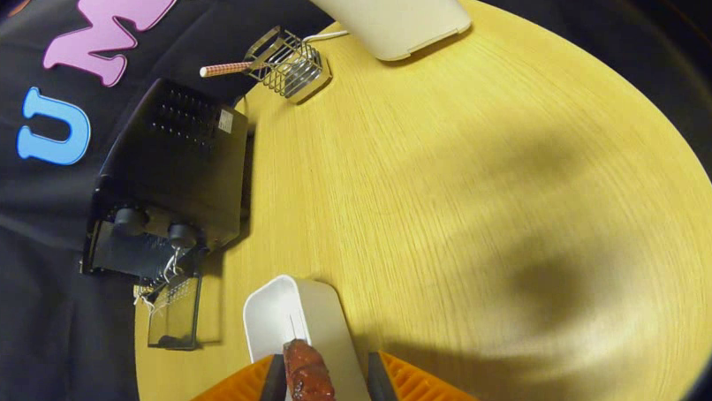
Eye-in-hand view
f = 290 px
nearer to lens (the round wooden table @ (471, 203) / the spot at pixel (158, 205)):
the round wooden table @ (471, 203)
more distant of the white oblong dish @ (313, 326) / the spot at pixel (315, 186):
the spot at pixel (315, 186)
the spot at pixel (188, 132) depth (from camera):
12.9 inches
